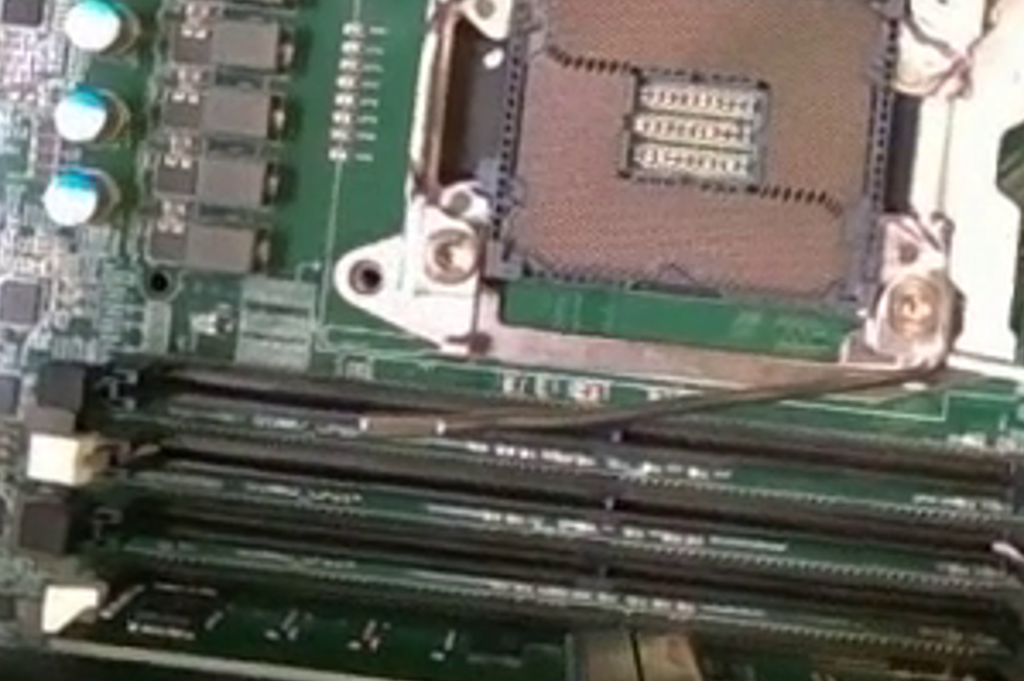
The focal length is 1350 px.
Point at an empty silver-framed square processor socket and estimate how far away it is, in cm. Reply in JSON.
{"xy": [686, 118], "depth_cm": 20.9}
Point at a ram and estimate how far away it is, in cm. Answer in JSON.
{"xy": [464, 627], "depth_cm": 20.2}
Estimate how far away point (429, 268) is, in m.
0.20
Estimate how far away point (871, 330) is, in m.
0.20
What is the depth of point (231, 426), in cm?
20.7
